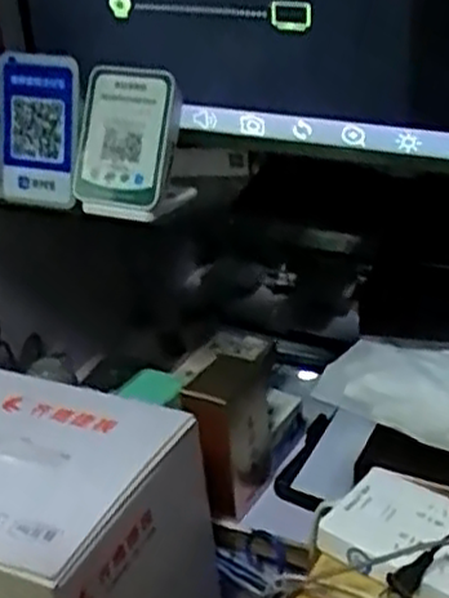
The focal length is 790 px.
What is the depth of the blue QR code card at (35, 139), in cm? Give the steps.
Endpoints: (41, 54), (41, 207)
True span ≈ 16.1 cm
Span in the image = 207 - 54 = 153 px
Distance = focal length * true span / span in the image = 790 * 16.1 / 153 = 83.1 cm
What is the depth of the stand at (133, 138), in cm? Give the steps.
Endpoints: (137, 67), (117, 210)
True span ≈ 15.1 cm
Span in the image = sqrt((137 - 117)^2 + (210 - 67)^2) = 144 px
Distance = focal length * true span / span in the image = 790 * 15.1 / 144 = 82.8 cm
